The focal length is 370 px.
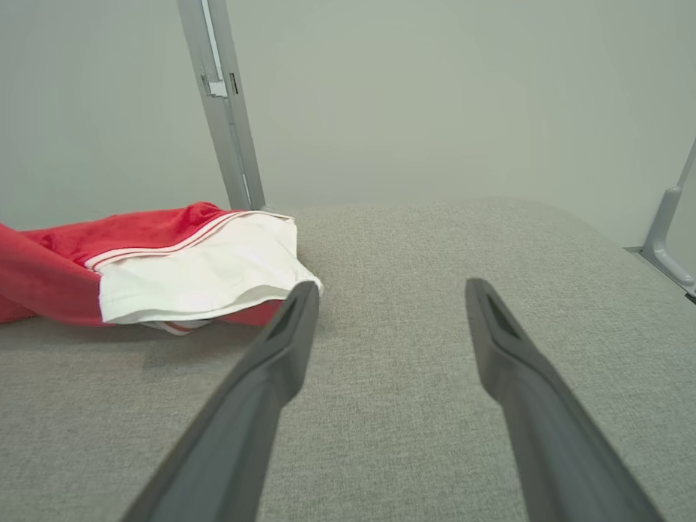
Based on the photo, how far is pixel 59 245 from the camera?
0.283m

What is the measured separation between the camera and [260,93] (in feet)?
2.317

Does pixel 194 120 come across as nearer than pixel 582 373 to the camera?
No

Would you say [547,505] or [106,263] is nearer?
[547,505]

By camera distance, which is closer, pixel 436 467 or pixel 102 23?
pixel 436 467

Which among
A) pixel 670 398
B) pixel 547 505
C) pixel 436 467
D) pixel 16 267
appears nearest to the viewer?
pixel 547 505

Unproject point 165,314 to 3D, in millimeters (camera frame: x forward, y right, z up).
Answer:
(242, -116, -34)

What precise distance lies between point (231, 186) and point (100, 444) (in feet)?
2.110

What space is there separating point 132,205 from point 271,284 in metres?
0.685

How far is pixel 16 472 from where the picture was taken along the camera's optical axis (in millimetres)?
203

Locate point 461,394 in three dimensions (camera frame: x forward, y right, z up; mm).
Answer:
(223, 70, -83)

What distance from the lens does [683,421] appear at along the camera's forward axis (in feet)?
0.653

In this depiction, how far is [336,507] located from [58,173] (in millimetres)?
864

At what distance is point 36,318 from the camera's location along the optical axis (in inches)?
12.04

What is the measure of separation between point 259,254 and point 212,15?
1.912ft

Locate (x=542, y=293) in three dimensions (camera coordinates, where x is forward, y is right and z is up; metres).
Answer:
(0.302, 0.165, -0.028)

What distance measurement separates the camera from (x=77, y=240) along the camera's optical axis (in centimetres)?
28.6

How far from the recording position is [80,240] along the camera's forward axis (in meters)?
0.286

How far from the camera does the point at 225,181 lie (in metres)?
0.785

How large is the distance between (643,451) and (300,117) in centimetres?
71.5

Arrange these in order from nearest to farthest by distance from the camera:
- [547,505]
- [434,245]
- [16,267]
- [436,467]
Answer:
[547,505], [436,467], [16,267], [434,245]

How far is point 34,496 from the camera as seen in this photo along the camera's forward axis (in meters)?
0.192

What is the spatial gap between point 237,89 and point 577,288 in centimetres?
66.5
